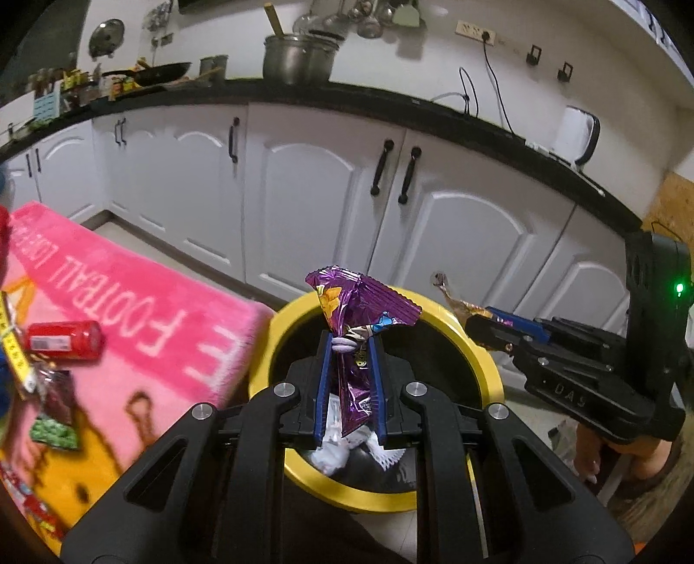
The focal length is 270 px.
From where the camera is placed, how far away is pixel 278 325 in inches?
10.78

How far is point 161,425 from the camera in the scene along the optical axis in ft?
0.41

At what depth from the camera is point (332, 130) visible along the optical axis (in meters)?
0.51

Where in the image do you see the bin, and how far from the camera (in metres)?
[443, 321], 0.328 metres

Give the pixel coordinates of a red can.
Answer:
(65,340)

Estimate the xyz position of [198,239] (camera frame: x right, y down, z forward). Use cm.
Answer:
(-54.5, -13.5, 87.1)

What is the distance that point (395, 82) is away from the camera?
83.2 centimetres

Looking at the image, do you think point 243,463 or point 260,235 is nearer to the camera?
point 243,463

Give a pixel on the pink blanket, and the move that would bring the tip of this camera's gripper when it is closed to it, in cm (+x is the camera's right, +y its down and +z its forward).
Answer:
[142, 303], offset (-18.9, -0.9, 6.4)

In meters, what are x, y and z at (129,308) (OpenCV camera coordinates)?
(-0.202, 0.030, 0.186)

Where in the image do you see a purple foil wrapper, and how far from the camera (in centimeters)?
(360, 303), 11.9 centimeters

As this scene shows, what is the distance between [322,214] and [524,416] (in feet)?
3.10

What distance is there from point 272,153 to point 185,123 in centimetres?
35.8

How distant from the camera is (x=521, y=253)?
0.50 meters

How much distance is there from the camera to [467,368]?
11.77 inches

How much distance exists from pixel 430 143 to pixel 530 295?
1.395 feet

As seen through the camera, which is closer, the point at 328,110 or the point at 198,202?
the point at 328,110

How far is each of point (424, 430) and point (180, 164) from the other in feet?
3.15

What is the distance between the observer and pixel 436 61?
28.53 inches

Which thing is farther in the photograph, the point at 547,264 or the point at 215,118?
the point at 215,118

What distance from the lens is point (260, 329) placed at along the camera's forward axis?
236 millimetres
